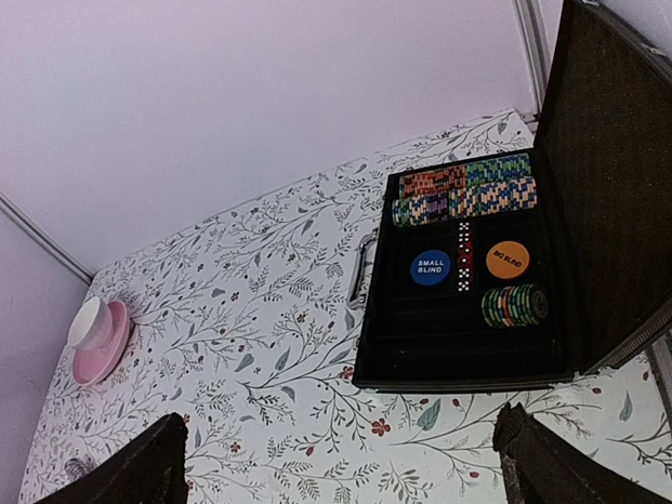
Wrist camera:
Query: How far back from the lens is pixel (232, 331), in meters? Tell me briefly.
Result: It's 0.507 m away.
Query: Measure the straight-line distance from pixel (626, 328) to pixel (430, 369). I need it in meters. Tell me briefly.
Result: Somewhere around 0.182 m.
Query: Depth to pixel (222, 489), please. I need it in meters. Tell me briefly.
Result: The depth is 0.350 m.
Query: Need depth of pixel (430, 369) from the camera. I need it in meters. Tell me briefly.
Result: The camera is 0.329 m from pixel (430, 369).
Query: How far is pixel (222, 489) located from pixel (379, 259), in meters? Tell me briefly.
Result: Roughly 0.326 m.
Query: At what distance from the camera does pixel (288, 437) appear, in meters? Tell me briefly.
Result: Close to 0.363 m.
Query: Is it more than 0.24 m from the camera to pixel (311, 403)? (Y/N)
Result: Y
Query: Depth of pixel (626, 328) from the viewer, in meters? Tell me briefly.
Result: 0.201 m.
